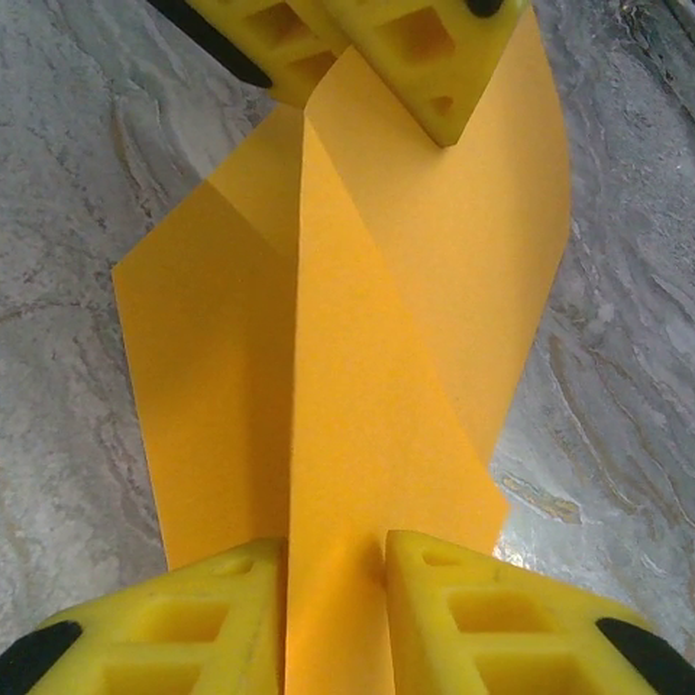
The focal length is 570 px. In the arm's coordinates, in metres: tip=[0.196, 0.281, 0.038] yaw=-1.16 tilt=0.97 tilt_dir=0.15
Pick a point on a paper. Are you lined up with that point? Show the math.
Paper: at (346, 361)
Where the gripper would land if lowered vertically: (339, 562)
Error right in the picture ≈ -0.006 m
Error up in the picture ≈ 0.026 m
Picture right, in the arm's axes = (cos(yaw), sin(yaw)) = (cos(-1.16), sin(-1.16)) = (0.399, -0.917)
Picture up, in the arm's axes = (-sin(yaw), cos(yaw)) = (0.917, 0.399)
Move = error right * picture right + error up * picture up = -0.006 * (0.399, -0.917) + 0.026 * (0.917, 0.399) = (0.021, 0.016) m
Goal = tip + move = (0.196, 0.281) + (0.021, 0.016) = (0.217, 0.297) m
Distance to move = sqrt(0.021^2 + 0.016^2) = 0.026 m
Lined up (within 0.02 m)? 0.026 >= 0.02, so no
